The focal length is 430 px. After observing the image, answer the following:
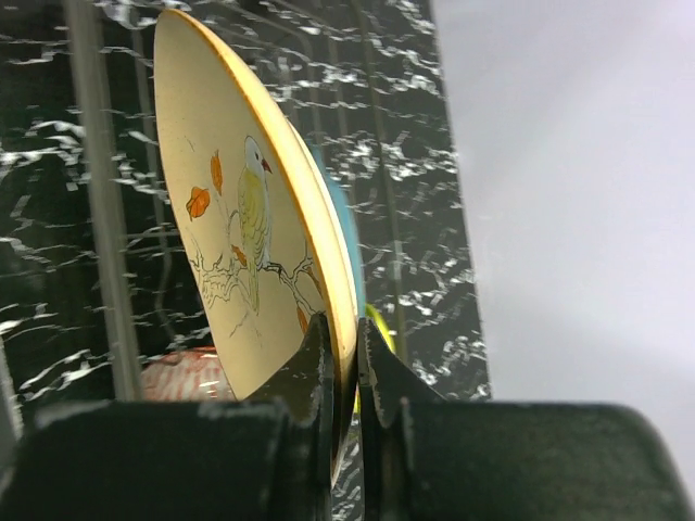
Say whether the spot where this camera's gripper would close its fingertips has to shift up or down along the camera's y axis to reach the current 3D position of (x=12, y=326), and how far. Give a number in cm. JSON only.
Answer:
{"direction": "down", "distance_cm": 2.2}

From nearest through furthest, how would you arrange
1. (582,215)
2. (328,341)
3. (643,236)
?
(328,341), (643,236), (582,215)

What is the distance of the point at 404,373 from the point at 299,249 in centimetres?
8.7

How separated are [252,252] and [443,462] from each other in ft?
0.574

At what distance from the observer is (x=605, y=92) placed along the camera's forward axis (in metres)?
0.619

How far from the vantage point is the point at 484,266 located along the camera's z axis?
798 millimetres

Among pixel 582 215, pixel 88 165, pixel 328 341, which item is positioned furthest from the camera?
pixel 582 215

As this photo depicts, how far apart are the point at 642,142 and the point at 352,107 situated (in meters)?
0.417

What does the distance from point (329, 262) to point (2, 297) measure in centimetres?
28.2

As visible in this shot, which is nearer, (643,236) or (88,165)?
(88,165)

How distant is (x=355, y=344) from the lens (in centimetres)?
12.3

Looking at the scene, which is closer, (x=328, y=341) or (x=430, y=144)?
(x=328, y=341)

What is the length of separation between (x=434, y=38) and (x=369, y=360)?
806 millimetres

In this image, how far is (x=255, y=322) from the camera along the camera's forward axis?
213mm

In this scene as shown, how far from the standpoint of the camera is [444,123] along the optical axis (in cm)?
76.9

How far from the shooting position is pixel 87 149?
1.071ft

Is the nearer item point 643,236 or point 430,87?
point 643,236

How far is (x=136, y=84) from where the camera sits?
35.8cm

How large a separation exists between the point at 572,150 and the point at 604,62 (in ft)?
0.417

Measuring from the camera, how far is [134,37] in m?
0.359

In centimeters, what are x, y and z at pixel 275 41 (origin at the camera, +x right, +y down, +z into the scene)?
(-8.7, -25.3, 47.9)

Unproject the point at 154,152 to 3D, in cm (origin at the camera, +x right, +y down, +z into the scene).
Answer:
(-17.1, -9.8, 36.7)

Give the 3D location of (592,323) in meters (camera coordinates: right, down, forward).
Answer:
(0.395, 0.097, 0.692)

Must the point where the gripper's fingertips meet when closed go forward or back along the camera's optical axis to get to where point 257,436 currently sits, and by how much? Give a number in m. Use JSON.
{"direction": "back", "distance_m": 0.109}

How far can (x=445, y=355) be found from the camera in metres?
0.712

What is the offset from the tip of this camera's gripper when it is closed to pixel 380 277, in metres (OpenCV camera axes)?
(0.042, -0.002, 0.443)

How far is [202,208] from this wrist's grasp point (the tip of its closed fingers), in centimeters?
12.3
